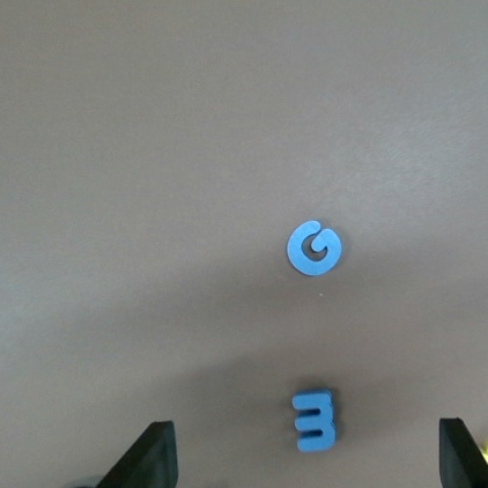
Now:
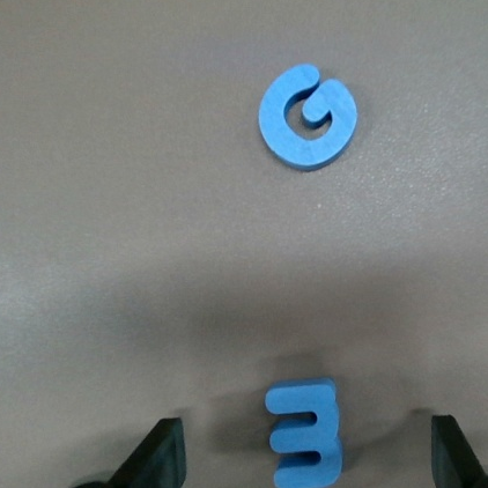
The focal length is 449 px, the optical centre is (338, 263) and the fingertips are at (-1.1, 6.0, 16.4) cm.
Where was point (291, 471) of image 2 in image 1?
[307, 440]
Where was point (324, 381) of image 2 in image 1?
[324, 391]
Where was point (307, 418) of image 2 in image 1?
[315, 411]
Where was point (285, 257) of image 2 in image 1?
[300, 322]
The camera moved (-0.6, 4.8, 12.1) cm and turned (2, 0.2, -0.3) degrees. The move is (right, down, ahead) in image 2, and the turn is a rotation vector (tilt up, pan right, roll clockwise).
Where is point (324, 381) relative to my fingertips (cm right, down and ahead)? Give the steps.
Same point in image 1: (324, 391)
Lens distortion: small
Corrected for the turn = (324, 391) rotated by (-2, -0.2, 0.3) degrees = (322, 408)
Parallax in y = 408 − 381 = 27 px
Pixels from centre = 408 − 263 = 145 px
Depth = (focal length × move down − pixels from centre × move ahead) / parallax = (449 × 4.8 − 145 × 12.1) / 27 = (2155.2 − 1754.5) / 27 = 400.7 / 27 = 14.8 cm
Right of the camera = (x − centre x) × depth / focal length = (324 − 338) × 14.8 / 449 = -0.5 cm
Down from the camera = (y − centre y) × depth / focal length = (381 − 263) × 14.8 / 449 = 3.9 cm
From the fingertips = (right, down, depth) − fingertips = (-0.5, 3.9, 14.8) − (-1.1, 6.0, 16.4) = (0.6, -2.1, -1.6) cm
Is that point where the fingertips would close? no
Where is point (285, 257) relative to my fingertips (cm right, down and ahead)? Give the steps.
Same point in image 1: (300, 322)
Lens distortion: small
Corrected for the turn = (300, 322) rotated by (-2, -0.2, 0.3) degrees = (298, 338)
Parallax in y = 338 − 257 = 81 px
Pixels from centre = 338 − 263 = 75 px
Depth = (focal length × move down − pixels from centre × move ahead) / parallax = (449 × 4.8 − 75 × 12.1) / 81 = (2155.2 − 907.5) / 81 = 1247.7 / 81 = 15.4 cm
Right of the camera = (x − centre x) × depth / focal length = (285 − 338) × 15.4 / 449 = -1.8 cm
Down from the camera = (y − centre y) × depth / focal length = (257 − 263) × 15.4 / 449 = -0.2 cm
From the fingertips = (right, down, depth) − fingertips = (-1.8, -0.2, 15.4) − (-1.1, 6.0, 16.4) = (-0.7, -6.2, -1.0) cm
Is that point where the fingertips would close? no
